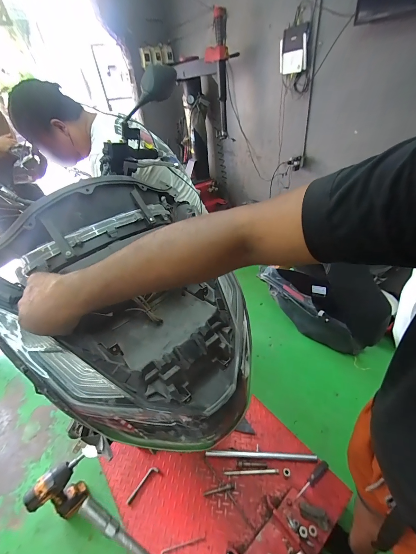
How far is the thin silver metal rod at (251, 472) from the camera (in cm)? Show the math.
Edge pixels: (223, 473), (279, 471)
True span across the view ≈ 21.9 cm
Apparent span = √((279 - 223)² + (473 - 471)²) = 56 px
Focal length ≈ 240 px
Distance = focal length × true span / apparent span = 240 × 21.9 / 56 = 93.9 cm
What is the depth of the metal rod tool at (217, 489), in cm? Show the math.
Edge pixels: (203, 494), (234, 485)
True span across the view ≈ 12.4 cm
Apparent span = √((234 - 203)² + (494 - 485)²) = 32 px
Distance = focal length × true span / apparent span = 240 × 12.4 / 32 = 93.0 cm
